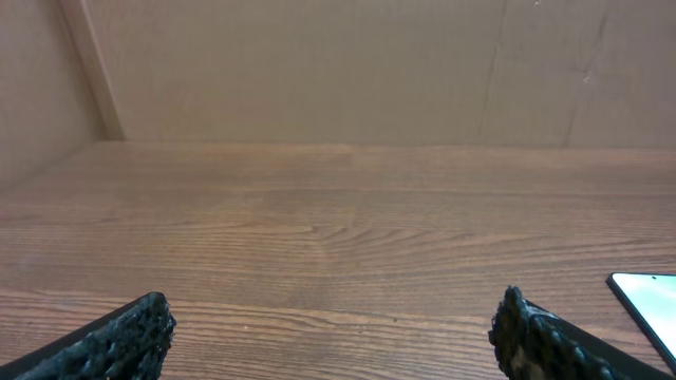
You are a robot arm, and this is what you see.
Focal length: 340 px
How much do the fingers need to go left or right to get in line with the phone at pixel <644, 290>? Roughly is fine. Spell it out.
Right two hundred seventy-three millimetres

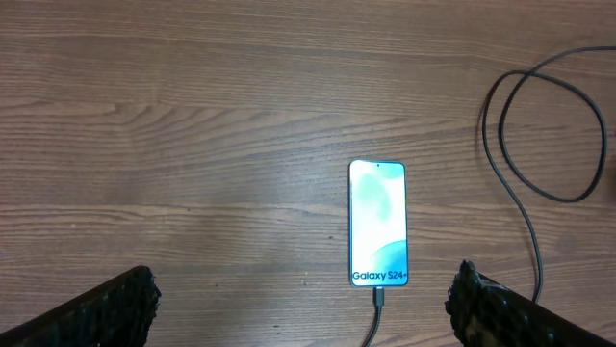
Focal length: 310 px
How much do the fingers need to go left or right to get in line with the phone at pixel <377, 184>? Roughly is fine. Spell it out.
Right ninety millimetres

